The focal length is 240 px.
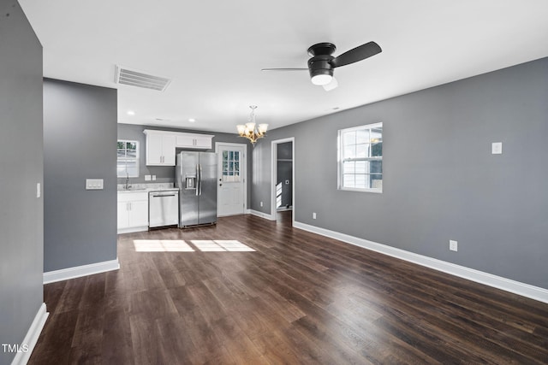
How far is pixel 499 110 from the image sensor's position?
272 cm

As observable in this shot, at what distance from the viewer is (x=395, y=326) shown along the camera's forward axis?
2.03 m

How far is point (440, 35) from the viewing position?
2045mm

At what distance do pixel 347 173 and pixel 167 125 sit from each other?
450 centimetres

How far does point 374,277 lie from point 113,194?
11.8ft

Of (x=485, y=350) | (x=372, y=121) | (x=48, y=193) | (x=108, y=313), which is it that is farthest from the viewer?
(x=372, y=121)

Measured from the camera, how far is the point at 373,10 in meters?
1.74

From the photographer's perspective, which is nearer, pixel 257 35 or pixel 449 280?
pixel 257 35

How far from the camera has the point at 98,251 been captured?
3162 mm

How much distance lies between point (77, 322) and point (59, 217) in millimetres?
1477

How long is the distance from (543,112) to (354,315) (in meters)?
2.82

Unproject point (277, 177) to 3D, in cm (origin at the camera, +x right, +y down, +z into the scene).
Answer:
(13, -18, 830)

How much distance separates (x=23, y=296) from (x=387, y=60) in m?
3.70

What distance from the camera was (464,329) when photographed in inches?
78.8

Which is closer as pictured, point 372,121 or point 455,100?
point 455,100

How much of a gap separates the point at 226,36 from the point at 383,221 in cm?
343

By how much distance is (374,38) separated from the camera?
2.11m

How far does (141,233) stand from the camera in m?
5.11

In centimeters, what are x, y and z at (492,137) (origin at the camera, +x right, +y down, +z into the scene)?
(254, -53, 278)

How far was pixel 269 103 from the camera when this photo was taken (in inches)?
156

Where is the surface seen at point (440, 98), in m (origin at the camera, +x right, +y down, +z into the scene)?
(2.23, -1.12, 3.19)

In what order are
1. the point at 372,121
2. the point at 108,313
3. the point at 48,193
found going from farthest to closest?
the point at 372,121, the point at 48,193, the point at 108,313

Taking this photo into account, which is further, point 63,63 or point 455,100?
point 455,100
